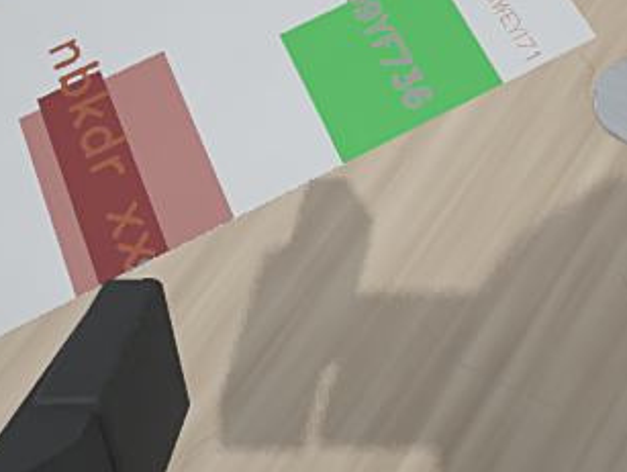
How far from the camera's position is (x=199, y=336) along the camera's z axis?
16.4cm

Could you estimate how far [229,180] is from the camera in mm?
172

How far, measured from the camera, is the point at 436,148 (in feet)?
0.537

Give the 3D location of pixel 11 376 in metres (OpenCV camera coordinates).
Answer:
(-0.057, 0.026, 0.171)

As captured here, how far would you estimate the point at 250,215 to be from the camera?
0.554 ft

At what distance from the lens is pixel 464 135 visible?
0.163 metres

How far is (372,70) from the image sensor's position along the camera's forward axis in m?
0.172

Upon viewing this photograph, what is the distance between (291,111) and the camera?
0.173 m

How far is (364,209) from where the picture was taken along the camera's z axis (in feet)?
0.536

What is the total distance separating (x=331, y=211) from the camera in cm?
16.5
